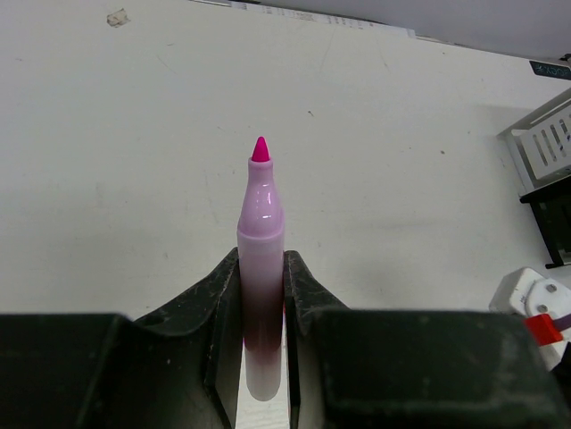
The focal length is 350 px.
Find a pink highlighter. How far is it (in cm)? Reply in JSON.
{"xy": [260, 223], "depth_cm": 10.3}
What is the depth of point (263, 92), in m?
0.452
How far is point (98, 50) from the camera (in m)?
0.406
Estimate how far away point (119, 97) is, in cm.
39.3
